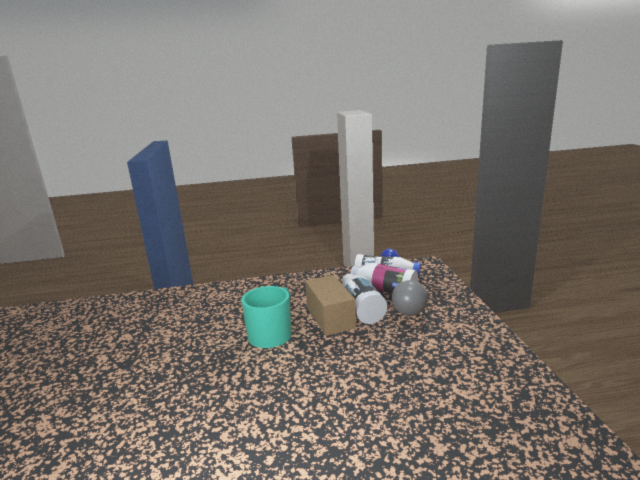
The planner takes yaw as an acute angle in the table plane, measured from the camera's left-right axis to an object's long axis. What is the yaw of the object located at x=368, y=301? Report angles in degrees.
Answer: 74
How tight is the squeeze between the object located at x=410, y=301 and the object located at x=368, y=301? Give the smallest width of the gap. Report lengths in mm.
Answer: 16
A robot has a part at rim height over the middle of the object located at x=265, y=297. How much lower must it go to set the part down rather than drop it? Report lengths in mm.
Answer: 74
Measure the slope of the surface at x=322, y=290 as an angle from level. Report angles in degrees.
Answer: 0
